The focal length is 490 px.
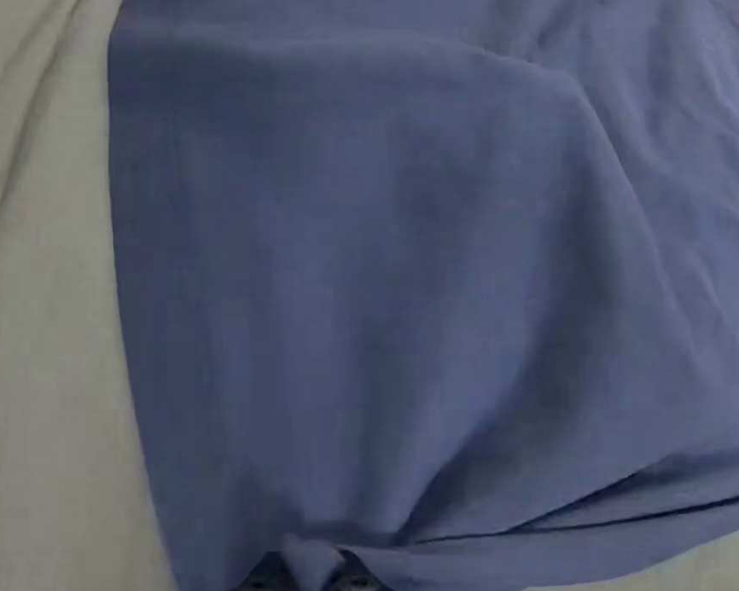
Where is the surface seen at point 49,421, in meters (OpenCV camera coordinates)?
(-0.078, 0.030, 0.099)

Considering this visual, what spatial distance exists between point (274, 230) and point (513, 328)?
78mm

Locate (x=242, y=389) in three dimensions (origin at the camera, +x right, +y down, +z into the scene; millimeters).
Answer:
(-32, 24, 118)

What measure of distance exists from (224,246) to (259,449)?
55 mm

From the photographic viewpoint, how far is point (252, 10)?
0.146 m

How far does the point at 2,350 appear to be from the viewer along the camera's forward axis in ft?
0.321

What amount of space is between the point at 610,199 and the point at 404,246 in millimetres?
86

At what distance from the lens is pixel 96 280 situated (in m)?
0.113

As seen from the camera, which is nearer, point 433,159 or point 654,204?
point 433,159

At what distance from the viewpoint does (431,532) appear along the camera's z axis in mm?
130

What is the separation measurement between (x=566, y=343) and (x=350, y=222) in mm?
79

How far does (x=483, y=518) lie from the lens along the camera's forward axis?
13.3 centimetres

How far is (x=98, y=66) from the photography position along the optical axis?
12.4cm

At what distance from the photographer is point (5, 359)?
98 mm

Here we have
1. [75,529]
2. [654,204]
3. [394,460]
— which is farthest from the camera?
[654,204]

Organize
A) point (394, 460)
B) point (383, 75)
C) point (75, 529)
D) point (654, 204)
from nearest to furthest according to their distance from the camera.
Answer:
point (75, 529), point (394, 460), point (383, 75), point (654, 204)

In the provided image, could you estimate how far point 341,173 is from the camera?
0.465 ft

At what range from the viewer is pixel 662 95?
0.208m

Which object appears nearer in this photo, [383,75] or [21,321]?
[21,321]

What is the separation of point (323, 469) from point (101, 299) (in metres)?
0.073

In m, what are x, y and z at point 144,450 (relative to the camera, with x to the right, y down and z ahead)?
(-0.056, 0.038, 0.107)

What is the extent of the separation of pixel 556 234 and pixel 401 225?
0.058m

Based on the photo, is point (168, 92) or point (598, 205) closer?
point (168, 92)
